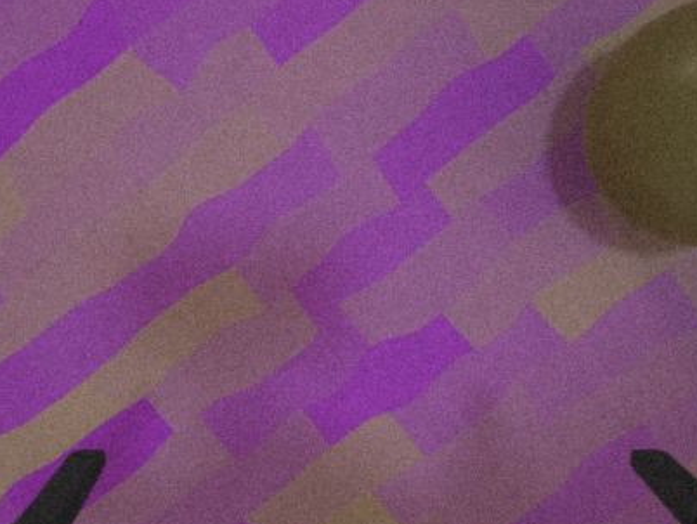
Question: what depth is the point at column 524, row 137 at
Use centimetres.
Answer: 22.5 cm

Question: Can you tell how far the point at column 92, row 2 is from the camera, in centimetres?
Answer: 21.7 cm

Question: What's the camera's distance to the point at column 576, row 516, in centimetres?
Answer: 23.5 cm

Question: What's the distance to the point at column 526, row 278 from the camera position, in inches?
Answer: 9.0 in

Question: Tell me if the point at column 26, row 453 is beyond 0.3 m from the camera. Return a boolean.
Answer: false

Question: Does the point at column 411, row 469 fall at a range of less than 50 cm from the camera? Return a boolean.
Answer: true

